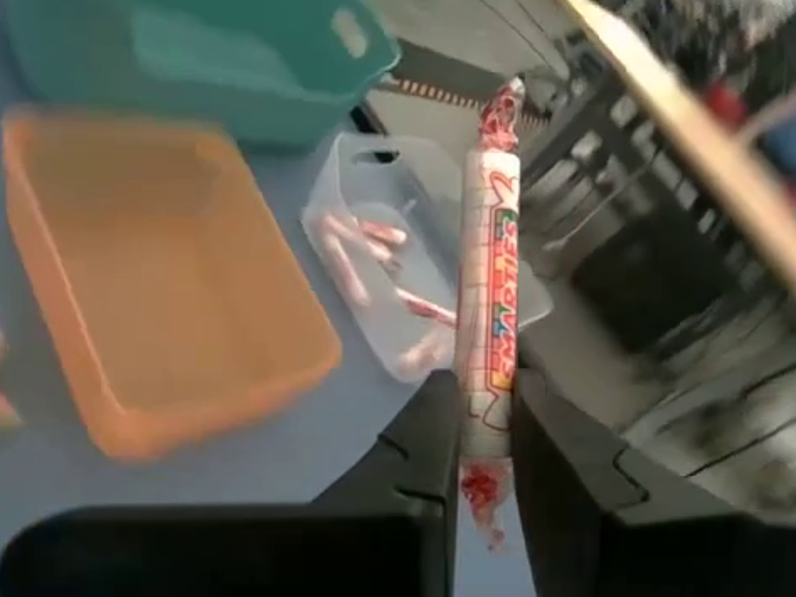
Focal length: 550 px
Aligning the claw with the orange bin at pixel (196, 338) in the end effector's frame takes 16 cm to the left and 9 cm down.
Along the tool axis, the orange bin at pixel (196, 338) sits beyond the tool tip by 21 cm.
